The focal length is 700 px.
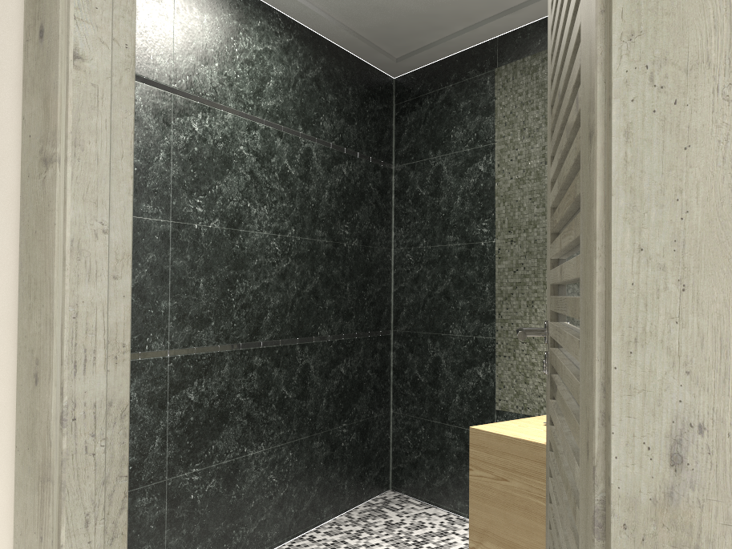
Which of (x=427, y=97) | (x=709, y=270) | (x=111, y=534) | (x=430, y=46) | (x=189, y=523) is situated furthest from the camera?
(x=427, y=97)

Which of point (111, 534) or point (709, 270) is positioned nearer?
point (709, 270)

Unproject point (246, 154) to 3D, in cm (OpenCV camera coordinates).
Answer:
(-57, -59, 356)

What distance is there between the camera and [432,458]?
4.37 meters

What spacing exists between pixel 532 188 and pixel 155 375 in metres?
2.05

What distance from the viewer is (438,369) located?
4.34m

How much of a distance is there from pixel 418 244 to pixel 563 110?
319cm

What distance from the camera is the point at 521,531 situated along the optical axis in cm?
281

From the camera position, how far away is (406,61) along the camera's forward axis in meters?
4.47

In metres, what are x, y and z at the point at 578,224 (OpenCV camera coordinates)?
(0.33, -0.08, 1.06)

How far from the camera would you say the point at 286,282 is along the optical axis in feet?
12.5

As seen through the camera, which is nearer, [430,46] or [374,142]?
[430,46]

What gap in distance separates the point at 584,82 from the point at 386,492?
4.09 metres

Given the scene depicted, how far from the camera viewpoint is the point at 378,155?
465 centimetres

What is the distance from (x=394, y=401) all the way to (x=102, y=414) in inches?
131

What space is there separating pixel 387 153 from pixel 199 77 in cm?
170

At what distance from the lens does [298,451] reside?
3.90m

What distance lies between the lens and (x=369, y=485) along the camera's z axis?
178 inches

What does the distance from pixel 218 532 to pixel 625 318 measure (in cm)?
305

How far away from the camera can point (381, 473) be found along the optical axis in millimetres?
4649

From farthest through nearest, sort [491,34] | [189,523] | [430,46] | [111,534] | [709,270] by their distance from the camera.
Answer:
[430,46]
[491,34]
[189,523]
[111,534]
[709,270]

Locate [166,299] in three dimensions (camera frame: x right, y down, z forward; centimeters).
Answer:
(-83, 11, 313)

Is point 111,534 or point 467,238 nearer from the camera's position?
point 111,534
